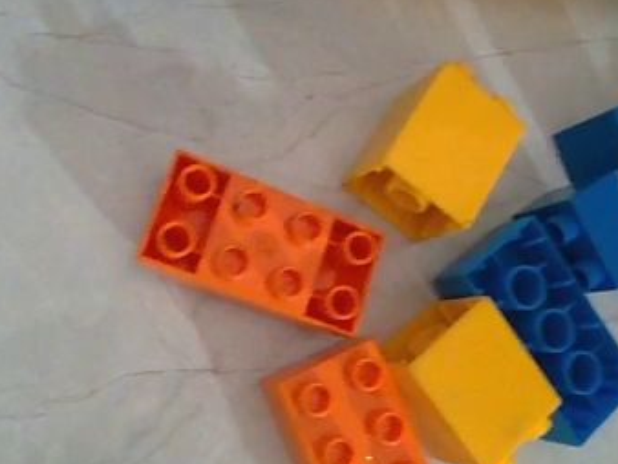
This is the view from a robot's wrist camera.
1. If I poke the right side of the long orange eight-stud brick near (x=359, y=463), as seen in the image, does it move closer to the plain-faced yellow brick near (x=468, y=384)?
no
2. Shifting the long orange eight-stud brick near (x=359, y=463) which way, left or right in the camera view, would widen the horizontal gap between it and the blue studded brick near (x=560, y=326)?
left
